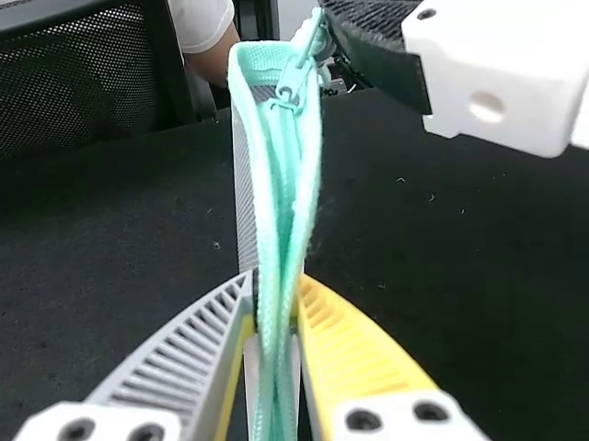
[request] Which sits in front relative to the camera, point (387, 111) or point (28, 403)?
(A) point (28, 403)
(B) point (387, 111)
[reply] A
